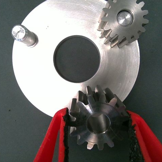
Estimate the camera's range to the carrier plate at <41, 86>. In centimetres, please. Round it. Don't use digits.
fourteen centimetres
Estimate the distance from the camera to the planetary gear at <98, 122>. In centimetres, please. Round it. Don't use digits.
nine centimetres
what is distance of the point at <86, 77> to the camera
In centimetres, please. Round it. Don't use digits.
fourteen centimetres
Tell me the distance between the camera and the point at <39, 71>. In centimetres, please. Round it. Don't use digits.
fourteen centimetres
Depth-wise, how much farther is the point at <27, 125> than the point at <149, 141>, in centimetres? Round it. Don't use digits.
eight centimetres
For this image, is the point at <41, 119> less than 20 centimetres away from the camera?
yes
